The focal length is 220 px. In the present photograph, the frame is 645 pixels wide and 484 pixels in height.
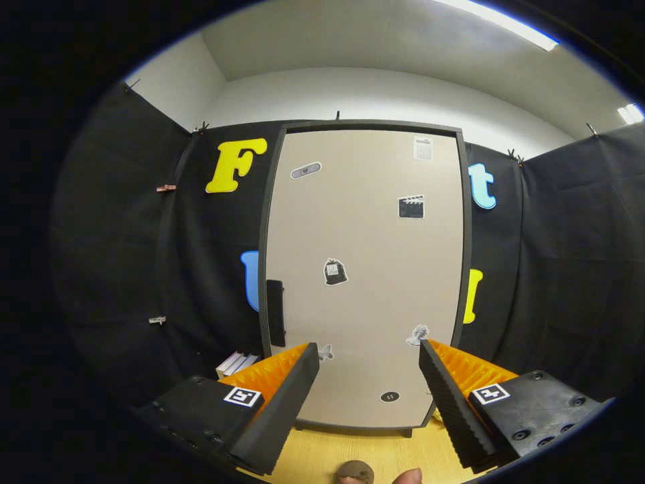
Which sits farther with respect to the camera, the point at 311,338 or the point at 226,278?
the point at 226,278

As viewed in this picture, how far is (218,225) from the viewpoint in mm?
921

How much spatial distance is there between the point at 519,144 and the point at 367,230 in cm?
139.9

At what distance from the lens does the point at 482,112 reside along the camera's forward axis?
877mm

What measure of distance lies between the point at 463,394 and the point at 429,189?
36.4 centimetres

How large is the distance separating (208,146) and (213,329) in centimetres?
103.1

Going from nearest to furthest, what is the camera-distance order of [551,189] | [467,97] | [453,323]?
[453,323] → [551,189] → [467,97]

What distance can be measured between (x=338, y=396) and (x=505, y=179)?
4.284 ft

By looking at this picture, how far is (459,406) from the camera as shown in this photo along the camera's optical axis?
5.2cm

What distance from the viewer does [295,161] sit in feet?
1.36

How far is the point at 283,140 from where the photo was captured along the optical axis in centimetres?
43.1

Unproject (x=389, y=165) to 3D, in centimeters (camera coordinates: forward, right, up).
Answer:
(36.6, 11.5, 16.1)

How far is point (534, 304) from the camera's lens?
63.6 cm

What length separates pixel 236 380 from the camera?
0.287ft

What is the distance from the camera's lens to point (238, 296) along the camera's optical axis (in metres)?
0.88

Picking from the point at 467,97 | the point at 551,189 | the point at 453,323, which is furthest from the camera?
the point at 467,97

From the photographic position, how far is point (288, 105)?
1004 mm

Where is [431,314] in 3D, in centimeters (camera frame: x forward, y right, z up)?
(32.8, 18.4, -14.6)

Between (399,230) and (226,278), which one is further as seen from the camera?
(226,278)

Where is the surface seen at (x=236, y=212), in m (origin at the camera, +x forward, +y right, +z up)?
(0.925, -0.390, 0.148)

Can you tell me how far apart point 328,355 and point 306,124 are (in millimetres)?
545

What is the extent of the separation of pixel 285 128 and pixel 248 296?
74.2 cm

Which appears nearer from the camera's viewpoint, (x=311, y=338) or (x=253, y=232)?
(x=311, y=338)
